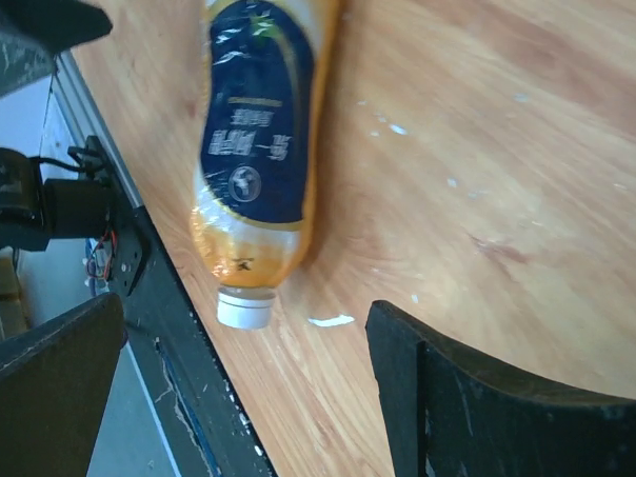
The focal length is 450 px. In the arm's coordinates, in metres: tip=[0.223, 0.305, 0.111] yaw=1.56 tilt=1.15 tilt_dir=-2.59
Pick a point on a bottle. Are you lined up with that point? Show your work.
Bottle: at (271, 36)
Going straight down, the gripper lands at: (409, 288)
Offset right in the picture ≈ -0.043 m
Offset up in the picture ≈ 0.120 m
Picture right, in the arm's axes = (cos(yaw), sin(yaw)) = (cos(1.56), sin(1.56)) = (0.011, 1.000)
Picture up, in the arm's axes = (-sin(yaw), cos(yaw)) = (-1.000, 0.011)
Move = offset right × picture right + offset up × picture up = -0.043 × (0.011, 1.000) + 0.120 × (-1.000, 0.011) = (-0.120, -0.042) m
Goal = tip + move = (0.223, 0.305) + (-0.120, -0.042) = (0.103, 0.263) m
Distance to move = √((-0.120)² + (-0.042)²) = 0.127 m
Lined up (within 0.02 m)? 0.127 ≥ 0.02, so no
